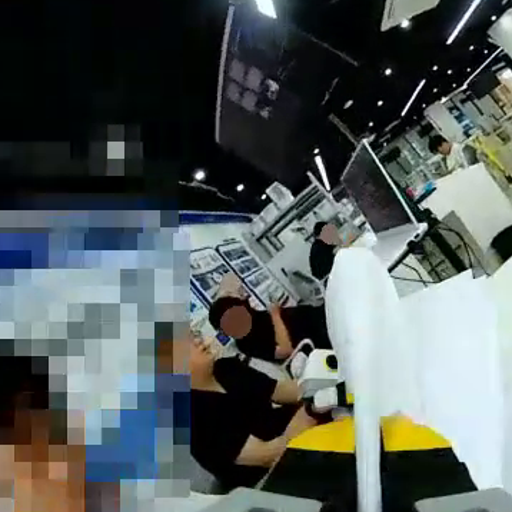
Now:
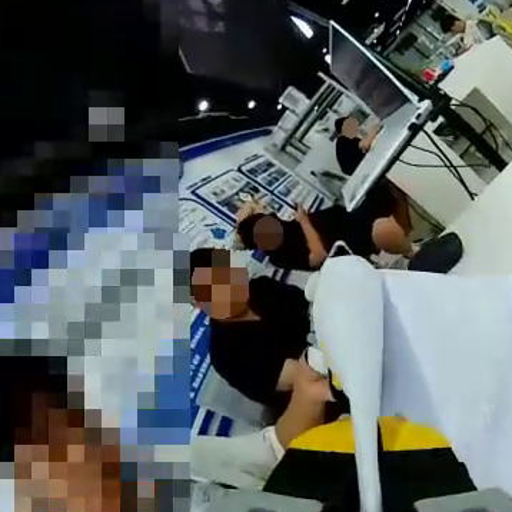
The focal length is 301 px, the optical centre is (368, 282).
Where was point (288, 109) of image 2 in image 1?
[272, 201]
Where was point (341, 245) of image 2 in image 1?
[307, 343]
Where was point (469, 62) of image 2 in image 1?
[450, 184]
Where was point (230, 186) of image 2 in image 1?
[206, 263]
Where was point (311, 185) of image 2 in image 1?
[279, 282]
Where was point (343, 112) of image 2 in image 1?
[324, 216]
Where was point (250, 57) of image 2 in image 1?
[278, 146]
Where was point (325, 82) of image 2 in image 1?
[311, 183]
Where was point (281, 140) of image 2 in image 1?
[259, 231]
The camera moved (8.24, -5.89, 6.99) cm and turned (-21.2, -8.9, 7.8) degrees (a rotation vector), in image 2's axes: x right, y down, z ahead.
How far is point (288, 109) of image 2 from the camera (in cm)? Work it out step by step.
In image 1: (272, 201)
Lens distortion: too large to triangulate
Depth by eye ≈ 401.5 cm
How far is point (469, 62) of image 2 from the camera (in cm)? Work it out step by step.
In image 1: (450, 184)
Lens distortion: too large to triangulate
Depth by eye ≈ 134.1 cm
